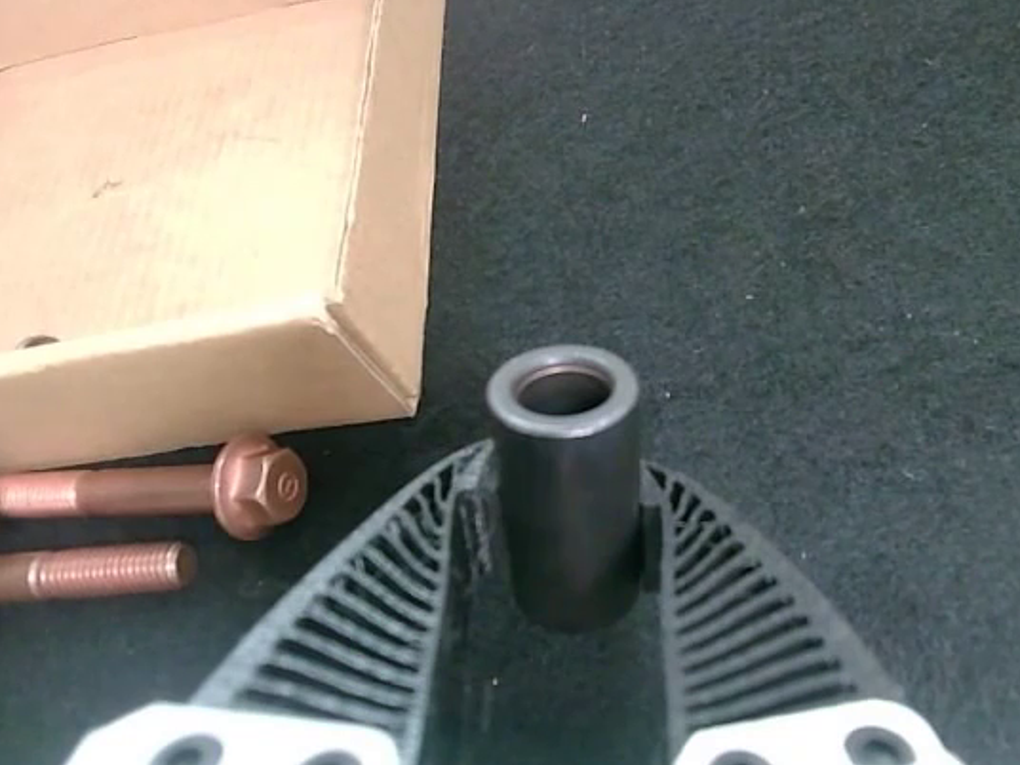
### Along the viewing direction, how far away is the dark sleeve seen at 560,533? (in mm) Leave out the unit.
109

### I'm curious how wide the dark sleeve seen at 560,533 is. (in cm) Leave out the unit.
1.8

